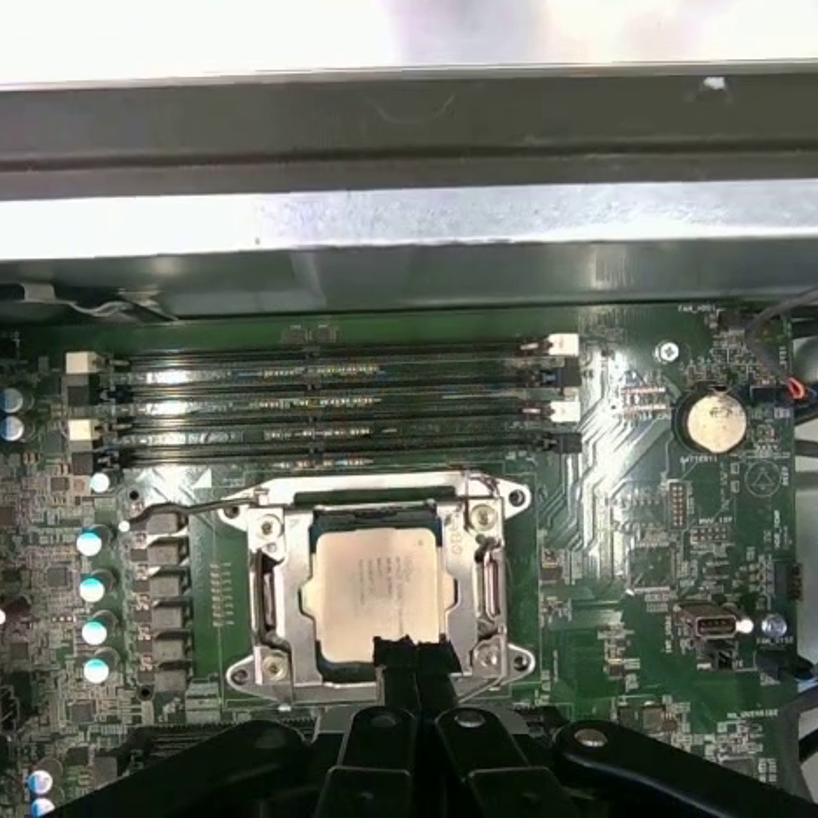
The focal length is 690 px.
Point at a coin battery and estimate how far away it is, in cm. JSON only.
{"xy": [715, 422], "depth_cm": 22.8}
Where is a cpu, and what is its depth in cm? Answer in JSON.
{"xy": [374, 582], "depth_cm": 22.5}
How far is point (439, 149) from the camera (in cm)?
7.9
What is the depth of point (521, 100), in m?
0.079
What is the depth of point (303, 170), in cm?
7.9
